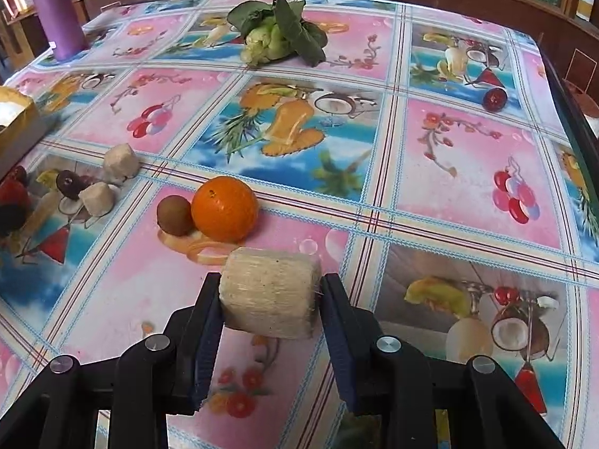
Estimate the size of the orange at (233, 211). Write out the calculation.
True size ≈ 3.5 cm
Edges: (193, 198), (256, 219)
Size in the image = √((256 - 193)² + (219 - 198)²) = 66 px
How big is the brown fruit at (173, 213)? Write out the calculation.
True size ≈ 2.3 cm
Edges: (170, 195), (178, 235)
Size in the image = √((178 - 170)² + (235 - 195)²) = 41 px
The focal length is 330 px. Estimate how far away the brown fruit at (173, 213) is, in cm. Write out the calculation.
Depth = focal length · true size / size in the image = 330 · 2.3 / 41 = 18.5 cm
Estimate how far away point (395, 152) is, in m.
0.211
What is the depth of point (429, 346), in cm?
12.7
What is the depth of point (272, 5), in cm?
29.3
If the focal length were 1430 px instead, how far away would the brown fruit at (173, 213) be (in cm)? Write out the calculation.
Depth = focal length · true size / size in the image = 1430 · 2.3 / 41 = 80.2 cm
